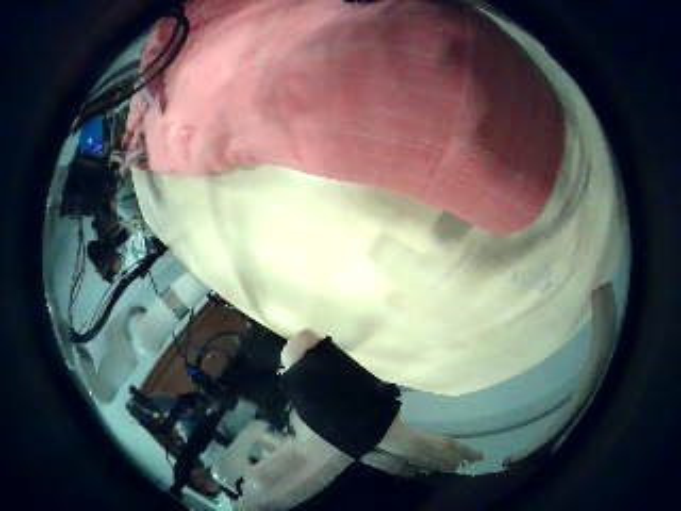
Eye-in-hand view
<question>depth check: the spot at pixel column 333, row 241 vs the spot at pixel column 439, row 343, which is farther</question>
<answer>the spot at pixel column 439, row 343</answer>
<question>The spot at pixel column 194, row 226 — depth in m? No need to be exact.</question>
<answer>0.20 metres</answer>
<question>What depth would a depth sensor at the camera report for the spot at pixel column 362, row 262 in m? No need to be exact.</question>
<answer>0.12 metres</answer>
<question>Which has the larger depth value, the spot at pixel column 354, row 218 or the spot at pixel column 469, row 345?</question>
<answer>the spot at pixel column 469, row 345</answer>
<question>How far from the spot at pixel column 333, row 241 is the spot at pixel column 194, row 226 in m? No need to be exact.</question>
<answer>0.23 metres</answer>
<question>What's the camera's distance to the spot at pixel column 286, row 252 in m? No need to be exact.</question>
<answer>0.15 metres</answer>
